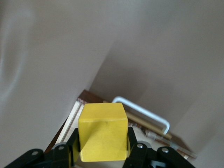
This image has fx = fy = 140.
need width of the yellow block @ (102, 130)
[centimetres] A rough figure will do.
5 cm
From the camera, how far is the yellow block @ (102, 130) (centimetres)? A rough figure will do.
14 cm
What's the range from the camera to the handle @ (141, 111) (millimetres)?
340 mm
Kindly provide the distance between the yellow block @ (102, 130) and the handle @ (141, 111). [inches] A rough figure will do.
9 in
